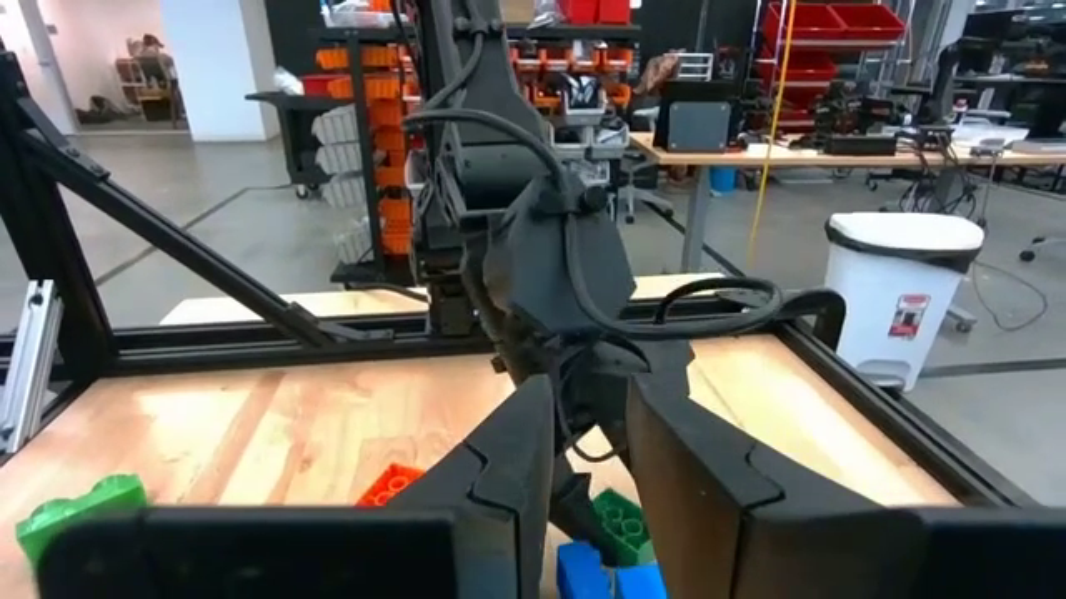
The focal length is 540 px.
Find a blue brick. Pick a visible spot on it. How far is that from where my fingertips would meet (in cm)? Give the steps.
Where the fingertips would meet: at (588, 394), depth ~ 10.9 cm
Blue brick: at (578, 564), depth ~ 31.0 cm
Forward = object depth - fingertip depth = 31.0 - 10.9 = 20.1 cm
Right of the fingertips ~ 1.4 cm
Down from the fingertips ~ 13.4 cm
Straight-line distance = sqrt(forward**2 + right**2 + down**2) = sqrt(20.1**2 + 1.4**2 + 13.4**2) = 24.2 cm
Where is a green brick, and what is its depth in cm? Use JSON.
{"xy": [117, 493], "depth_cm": 35.3}
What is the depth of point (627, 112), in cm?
216.0
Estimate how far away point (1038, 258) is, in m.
3.23
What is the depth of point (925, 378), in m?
2.07
